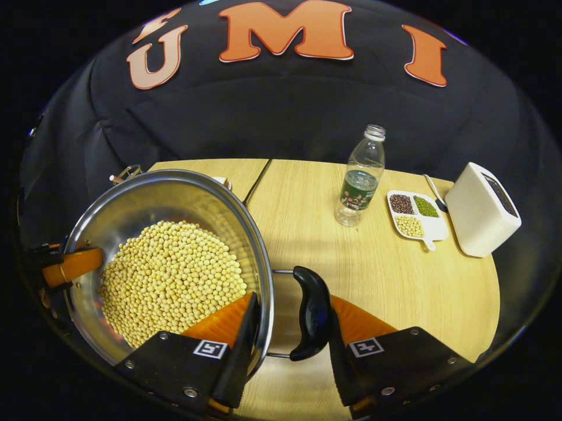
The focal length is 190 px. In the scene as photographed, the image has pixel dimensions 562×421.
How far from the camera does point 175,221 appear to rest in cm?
22.2

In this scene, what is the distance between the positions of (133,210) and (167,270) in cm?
10.4

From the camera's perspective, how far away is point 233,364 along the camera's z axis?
56mm

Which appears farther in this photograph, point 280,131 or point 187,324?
point 280,131

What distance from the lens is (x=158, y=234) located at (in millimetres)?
212

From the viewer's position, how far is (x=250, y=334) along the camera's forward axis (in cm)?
9.5

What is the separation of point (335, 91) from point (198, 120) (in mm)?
418

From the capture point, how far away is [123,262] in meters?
0.18

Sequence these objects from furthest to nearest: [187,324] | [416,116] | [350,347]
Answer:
[416,116] > [187,324] > [350,347]

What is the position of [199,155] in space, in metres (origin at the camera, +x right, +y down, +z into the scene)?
(-0.284, -0.229, 0.619)

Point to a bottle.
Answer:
[362, 175]

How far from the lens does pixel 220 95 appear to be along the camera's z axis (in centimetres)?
46.3

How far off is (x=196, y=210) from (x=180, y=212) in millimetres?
31

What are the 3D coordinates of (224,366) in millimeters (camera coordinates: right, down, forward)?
(-24, 73, 52)

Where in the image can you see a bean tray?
[416,213]

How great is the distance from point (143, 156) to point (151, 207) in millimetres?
561

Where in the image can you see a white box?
(480, 210)

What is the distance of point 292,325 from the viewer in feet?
0.69

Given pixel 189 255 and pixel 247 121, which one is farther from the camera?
pixel 247 121

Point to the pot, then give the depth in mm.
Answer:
(167, 234), 212 mm

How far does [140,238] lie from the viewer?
20.9cm
